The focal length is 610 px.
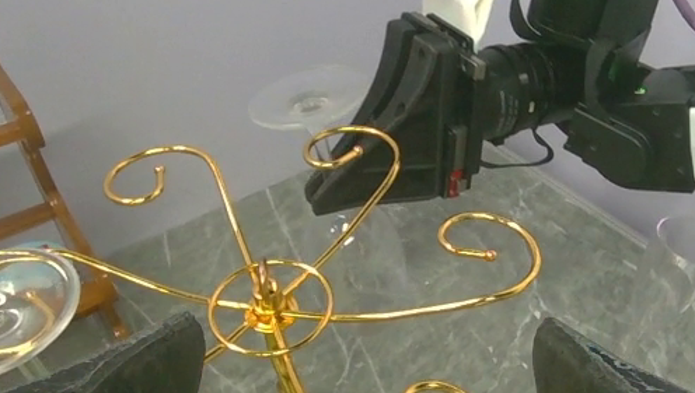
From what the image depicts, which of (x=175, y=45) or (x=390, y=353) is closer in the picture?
(x=390, y=353)

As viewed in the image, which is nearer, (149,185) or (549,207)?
(149,185)

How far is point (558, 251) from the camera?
752 mm

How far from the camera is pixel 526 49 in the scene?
384mm

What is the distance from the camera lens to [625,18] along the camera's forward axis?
0.342m

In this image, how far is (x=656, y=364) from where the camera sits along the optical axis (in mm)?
613

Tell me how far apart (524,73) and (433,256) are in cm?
40.4

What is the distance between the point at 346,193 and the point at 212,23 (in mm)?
399

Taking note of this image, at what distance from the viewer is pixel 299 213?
0.815 metres

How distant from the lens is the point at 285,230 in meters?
0.791

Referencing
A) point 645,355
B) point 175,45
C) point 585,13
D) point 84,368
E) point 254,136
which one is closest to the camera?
point 84,368

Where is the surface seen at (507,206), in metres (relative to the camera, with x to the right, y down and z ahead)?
(0.222, 0.014, 0.822)

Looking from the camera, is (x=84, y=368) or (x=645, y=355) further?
(x=645, y=355)

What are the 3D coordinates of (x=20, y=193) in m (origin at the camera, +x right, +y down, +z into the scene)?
(-0.345, -0.001, 0.668)

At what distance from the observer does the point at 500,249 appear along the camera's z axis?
2.486 ft

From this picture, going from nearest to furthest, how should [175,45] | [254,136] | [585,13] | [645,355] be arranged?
[585,13] < [645,355] < [175,45] < [254,136]

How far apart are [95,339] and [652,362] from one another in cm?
60.0

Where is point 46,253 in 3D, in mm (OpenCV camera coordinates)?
(-131, 26, 274)

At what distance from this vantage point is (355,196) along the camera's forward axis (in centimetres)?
37.8

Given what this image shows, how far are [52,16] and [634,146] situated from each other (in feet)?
1.734

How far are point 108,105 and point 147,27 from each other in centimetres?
9.4

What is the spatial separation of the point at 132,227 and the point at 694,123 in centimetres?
64.3

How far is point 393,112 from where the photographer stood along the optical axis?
35.7 centimetres
